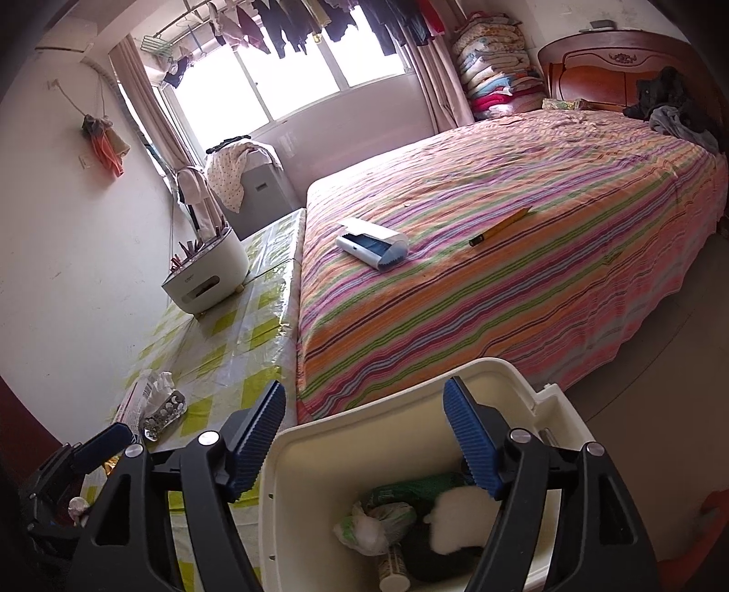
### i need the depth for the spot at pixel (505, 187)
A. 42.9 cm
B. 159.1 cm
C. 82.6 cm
A.

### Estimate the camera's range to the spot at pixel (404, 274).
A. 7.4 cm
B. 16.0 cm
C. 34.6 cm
C.

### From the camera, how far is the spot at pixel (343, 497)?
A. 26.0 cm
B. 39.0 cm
A.

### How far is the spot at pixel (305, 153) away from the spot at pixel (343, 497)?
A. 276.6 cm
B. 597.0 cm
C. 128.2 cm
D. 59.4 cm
A.

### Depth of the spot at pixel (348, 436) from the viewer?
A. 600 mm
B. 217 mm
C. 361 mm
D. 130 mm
B.

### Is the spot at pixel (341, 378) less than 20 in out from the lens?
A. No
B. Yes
B.

